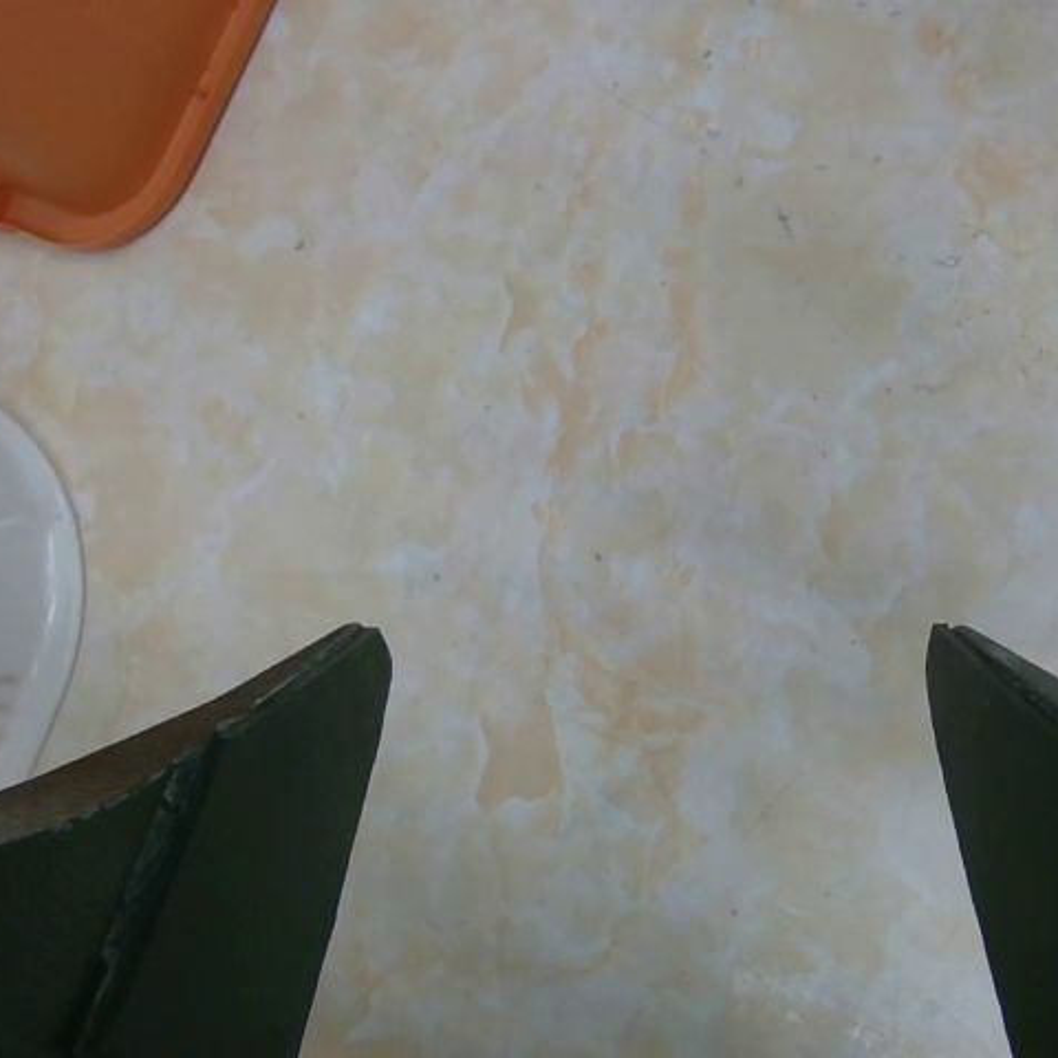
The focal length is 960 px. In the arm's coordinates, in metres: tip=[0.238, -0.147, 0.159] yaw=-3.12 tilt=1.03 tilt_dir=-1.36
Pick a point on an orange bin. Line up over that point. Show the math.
Orange bin: at (9, 111)
Spot straight below the gripper: (799, 656)
Error right in the image ≈ -0.256 m
Error up in the image ≈ 0.185 m
Image right, in the arm's axes = (cos(yaw), sin(yaw)) = (cos(-3.12), sin(-3.12)) = (-1.000, -0.022)
Image up, in the arm's axes = (-sin(yaw), cos(yaw)) = (0.022, -1.000)
Move = error right × image right + error up × image up = -0.256 × (-1.000, -0.022) + 0.185 × (0.022, -1.000) = (0.260, -0.179) m
New position = tip + move = (0.238, -0.147) + (0.260, -0.179) = (0.498, -0.326) m
Length of the move = √(0.260² + (-0.179)²) = 0.316 m
Lined up before the move (within 0.02 m)? 0.316 ≥ 0.02, so no
